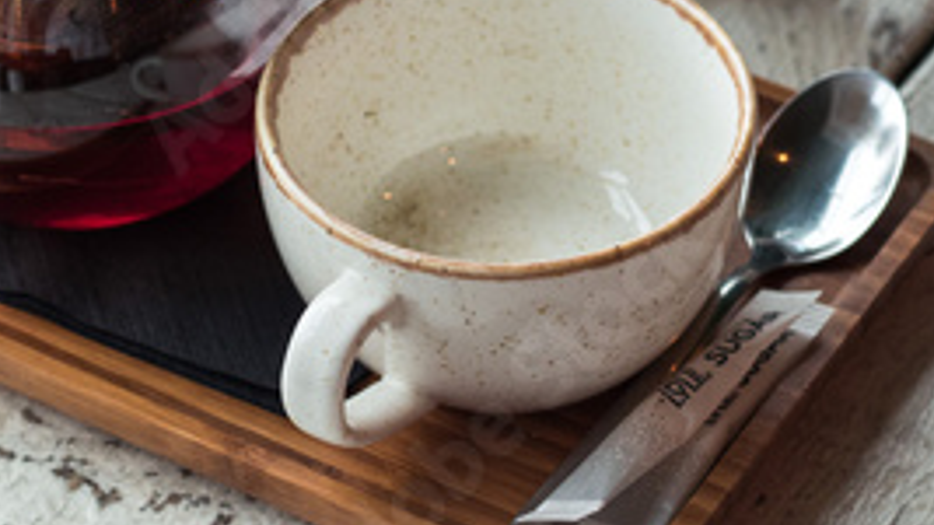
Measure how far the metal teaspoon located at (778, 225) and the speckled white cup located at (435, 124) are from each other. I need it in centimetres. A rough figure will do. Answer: about 8 cm
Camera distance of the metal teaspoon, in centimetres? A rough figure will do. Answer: about 71 cm
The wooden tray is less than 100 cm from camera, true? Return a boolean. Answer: true
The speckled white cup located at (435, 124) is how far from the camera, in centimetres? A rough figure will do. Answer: about 72 cm
